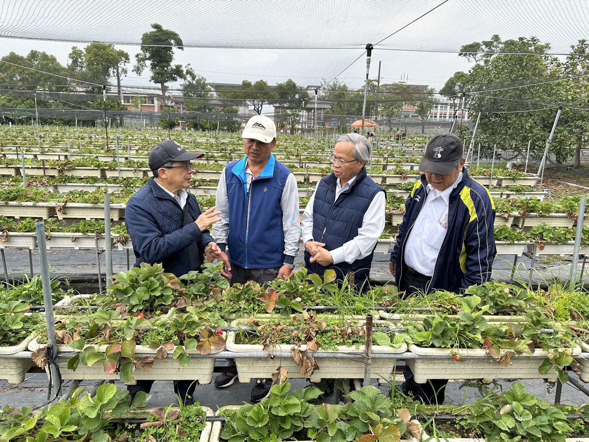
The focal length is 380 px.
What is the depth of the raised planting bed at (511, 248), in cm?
409.0
